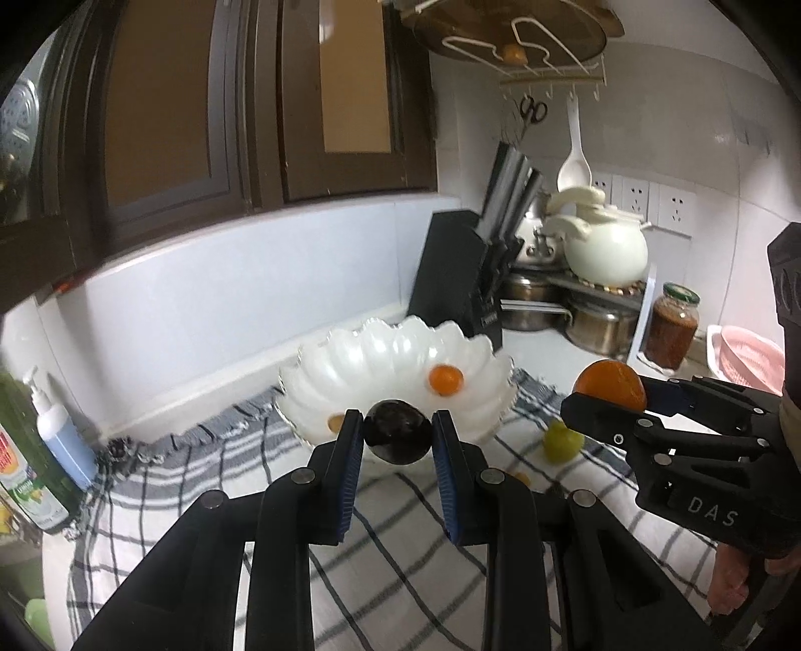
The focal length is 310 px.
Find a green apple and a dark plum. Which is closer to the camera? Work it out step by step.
Green apple: pixel (563, 443), depth ~ 27.7 cm
Dark plum: pixel (397, 433), depth ~ 11.1 cm
Comparison: 11.1 < 27.7
Closer: dark plum
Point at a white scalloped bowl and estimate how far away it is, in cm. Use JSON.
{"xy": [371, 356], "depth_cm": 46.6}
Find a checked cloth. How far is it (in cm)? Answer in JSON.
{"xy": [401, 561], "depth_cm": 21.6}
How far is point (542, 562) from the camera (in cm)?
4.6
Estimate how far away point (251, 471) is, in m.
0.305
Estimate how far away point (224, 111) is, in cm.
35.9
